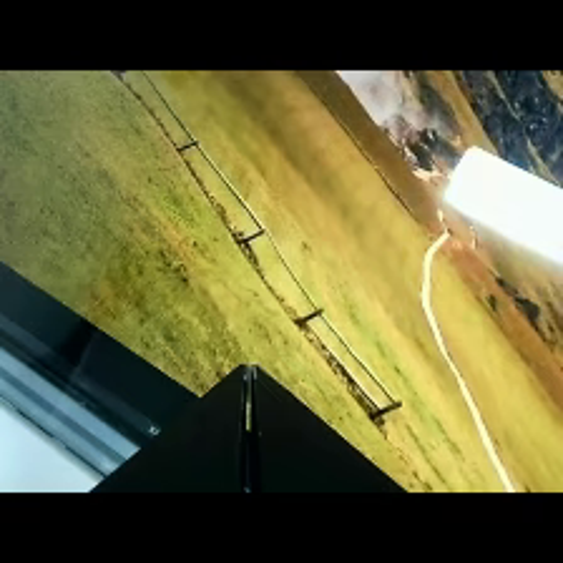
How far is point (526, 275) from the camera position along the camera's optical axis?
0.458m

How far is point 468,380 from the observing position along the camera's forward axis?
0.459 meters

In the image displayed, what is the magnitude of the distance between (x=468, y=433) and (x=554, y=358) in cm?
8.7

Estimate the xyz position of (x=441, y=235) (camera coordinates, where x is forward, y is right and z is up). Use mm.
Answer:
(477, 163, 64)

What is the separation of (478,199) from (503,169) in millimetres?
31

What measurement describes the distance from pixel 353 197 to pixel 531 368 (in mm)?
199

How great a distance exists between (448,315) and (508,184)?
0.117m

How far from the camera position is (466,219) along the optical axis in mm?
474

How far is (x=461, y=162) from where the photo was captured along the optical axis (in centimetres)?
48.0

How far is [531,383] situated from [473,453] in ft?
0.232

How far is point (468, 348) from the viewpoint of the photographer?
46.2cm

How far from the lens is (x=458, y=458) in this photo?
453 millimetres

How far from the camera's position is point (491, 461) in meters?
0.449

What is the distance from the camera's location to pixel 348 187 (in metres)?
0.499

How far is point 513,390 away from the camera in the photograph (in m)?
0.451

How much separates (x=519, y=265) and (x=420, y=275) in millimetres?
75

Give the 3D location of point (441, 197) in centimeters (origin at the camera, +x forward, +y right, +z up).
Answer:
(48.1, 16.4, 9.6)

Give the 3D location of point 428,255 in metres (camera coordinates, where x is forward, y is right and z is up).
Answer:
(0.477, 0.153, 0.048)
